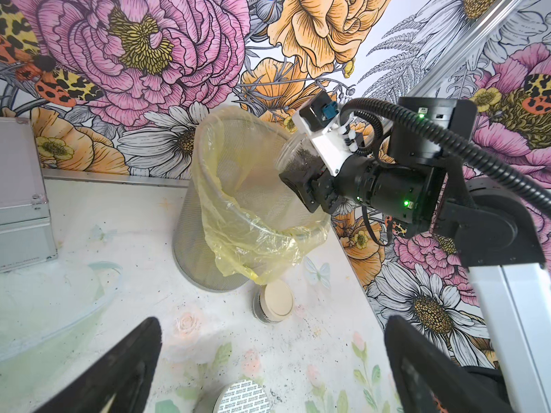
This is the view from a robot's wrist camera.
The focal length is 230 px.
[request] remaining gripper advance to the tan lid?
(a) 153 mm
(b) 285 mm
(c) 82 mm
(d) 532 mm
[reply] (b) 285 mm
